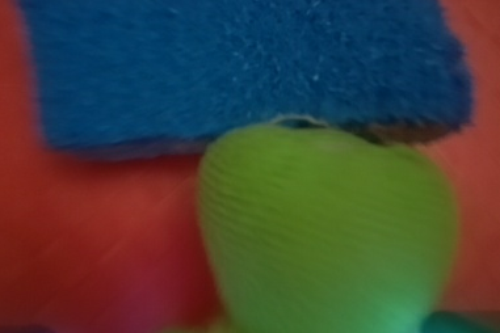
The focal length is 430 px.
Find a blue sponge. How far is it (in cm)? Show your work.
Position in the image: (240, 57)
Edges: (32, 71), (458, 40)
Span in the image = sqrt((458 - 32)**2 + (71 - 40)**2) = 427 px
Real span ~ 6.9 cm
Distance from the camera = focal length * real span / span in the image = 430 * 6.9 / 427 = 6.9 cm
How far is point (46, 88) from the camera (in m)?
0.068
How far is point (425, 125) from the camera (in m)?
0.067
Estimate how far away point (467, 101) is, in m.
0.067
